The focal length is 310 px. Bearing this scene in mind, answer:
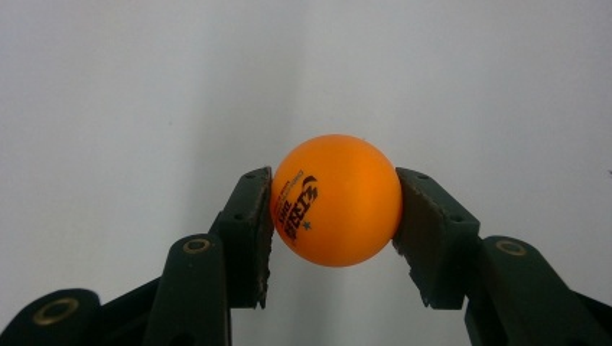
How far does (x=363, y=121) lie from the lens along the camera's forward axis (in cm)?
19.4

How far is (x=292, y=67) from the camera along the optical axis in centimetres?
20.6

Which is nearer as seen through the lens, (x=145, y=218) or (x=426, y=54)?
(x=426, y=54)

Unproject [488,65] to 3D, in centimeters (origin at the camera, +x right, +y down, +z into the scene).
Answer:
(10.8, -6.4, 18.4)

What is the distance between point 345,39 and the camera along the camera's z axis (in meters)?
0.202

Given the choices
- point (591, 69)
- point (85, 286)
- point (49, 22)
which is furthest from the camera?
point (49, 22)

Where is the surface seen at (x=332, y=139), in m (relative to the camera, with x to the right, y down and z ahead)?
(0.007, -0.009, 0.087)

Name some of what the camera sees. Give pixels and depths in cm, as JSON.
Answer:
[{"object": "orange ping-pong ball", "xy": [335, 199], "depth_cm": 7.3}]

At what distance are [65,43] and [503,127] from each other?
314mm

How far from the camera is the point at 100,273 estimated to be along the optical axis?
0.213 meters

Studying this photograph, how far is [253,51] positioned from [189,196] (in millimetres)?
107

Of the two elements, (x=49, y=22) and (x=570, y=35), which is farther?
(x=49, y=22)

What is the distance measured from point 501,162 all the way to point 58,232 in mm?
296

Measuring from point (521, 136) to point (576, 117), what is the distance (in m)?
0.030

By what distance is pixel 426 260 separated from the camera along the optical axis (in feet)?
0.246

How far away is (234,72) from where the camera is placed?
0.697 ft

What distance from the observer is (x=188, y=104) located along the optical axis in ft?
0.707

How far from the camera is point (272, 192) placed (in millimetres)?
86
